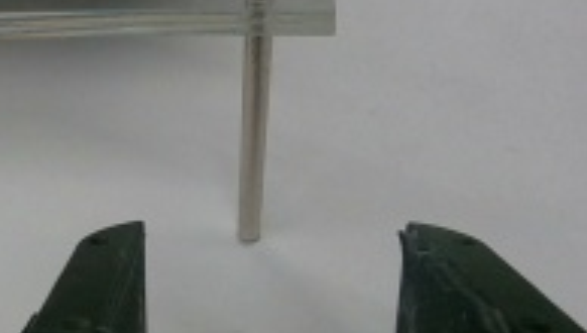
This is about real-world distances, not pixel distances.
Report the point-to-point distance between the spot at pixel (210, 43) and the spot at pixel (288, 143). roughly 5.7 cm
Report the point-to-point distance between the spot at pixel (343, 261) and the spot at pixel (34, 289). roughly 8.0 cm
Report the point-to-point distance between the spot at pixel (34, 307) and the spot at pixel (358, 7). roughly 15.7 cm
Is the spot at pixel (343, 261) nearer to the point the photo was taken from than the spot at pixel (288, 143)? yes
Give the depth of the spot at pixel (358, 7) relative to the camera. roughly 24.9 cm
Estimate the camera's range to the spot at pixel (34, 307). roughly 15.8 cm
